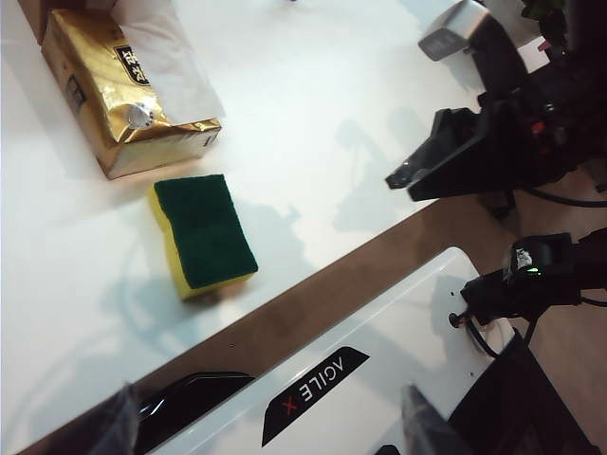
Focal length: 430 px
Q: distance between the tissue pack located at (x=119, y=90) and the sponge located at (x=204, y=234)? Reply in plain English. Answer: Close to 13.9 cm.
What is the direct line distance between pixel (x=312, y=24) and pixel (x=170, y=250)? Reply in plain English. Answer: ~42.8 cm
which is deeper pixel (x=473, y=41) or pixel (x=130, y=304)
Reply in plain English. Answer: Pixel (x=130, y=304).
